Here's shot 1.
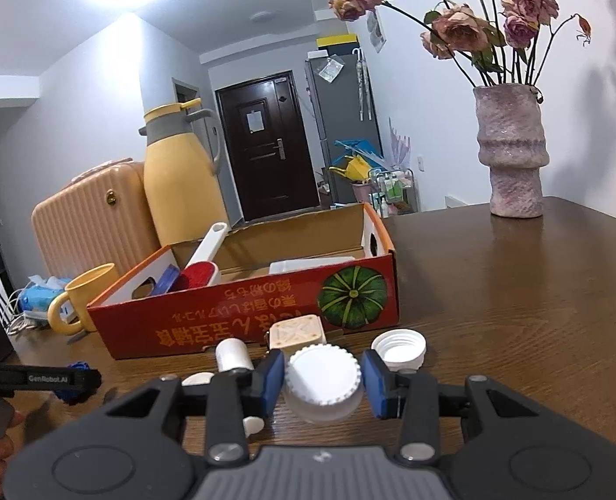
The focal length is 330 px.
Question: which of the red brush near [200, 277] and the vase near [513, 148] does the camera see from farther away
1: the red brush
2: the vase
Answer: 2

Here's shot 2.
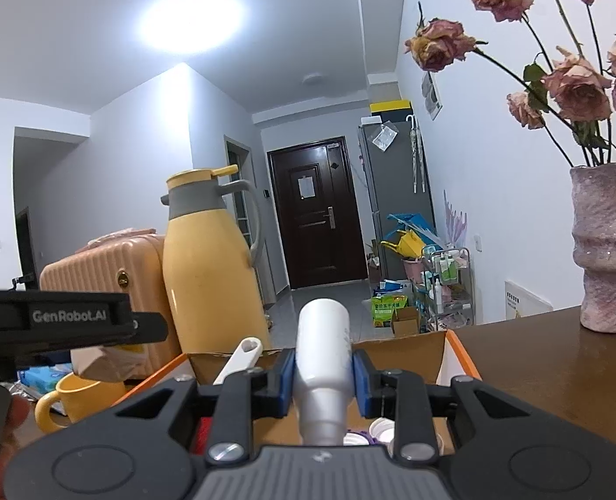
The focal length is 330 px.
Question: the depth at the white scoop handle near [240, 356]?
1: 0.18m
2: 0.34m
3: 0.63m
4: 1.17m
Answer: 2

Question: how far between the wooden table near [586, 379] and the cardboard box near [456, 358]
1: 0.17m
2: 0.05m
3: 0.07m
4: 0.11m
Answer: 1

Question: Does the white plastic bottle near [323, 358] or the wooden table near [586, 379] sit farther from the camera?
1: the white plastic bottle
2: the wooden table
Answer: 2

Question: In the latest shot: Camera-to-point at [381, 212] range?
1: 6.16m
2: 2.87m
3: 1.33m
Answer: 2

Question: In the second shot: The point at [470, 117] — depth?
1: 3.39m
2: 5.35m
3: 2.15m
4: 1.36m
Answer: 4

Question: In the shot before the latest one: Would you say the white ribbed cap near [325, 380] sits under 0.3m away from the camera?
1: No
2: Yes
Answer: 2

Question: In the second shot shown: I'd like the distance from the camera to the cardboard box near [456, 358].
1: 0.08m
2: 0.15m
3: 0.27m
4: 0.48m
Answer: 3

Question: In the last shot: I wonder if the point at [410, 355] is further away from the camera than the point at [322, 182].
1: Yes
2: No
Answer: 2

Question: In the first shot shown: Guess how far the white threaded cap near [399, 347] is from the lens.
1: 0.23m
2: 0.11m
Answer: 1

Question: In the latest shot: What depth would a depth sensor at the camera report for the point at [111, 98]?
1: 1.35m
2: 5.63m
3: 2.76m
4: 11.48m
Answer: 3

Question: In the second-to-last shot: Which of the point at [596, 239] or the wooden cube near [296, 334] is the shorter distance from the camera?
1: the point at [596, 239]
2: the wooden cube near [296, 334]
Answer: 2

